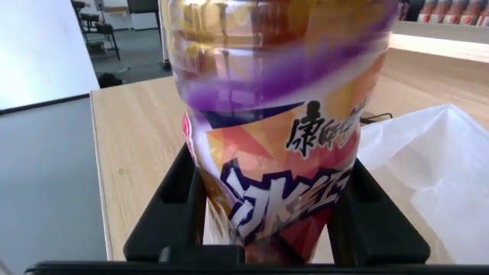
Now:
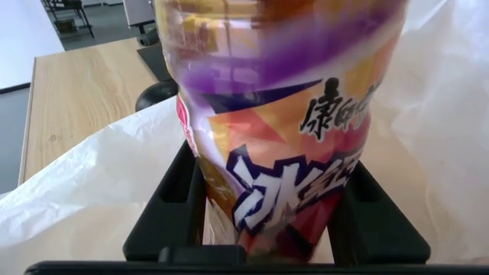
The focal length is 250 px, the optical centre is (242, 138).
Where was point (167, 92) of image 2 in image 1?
hidden
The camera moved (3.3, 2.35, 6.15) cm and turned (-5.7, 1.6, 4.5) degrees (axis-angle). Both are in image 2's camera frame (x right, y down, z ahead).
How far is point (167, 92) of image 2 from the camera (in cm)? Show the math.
Same point in image 1: hidden, so can't triangulate
Depth ≈ 27.5 cm
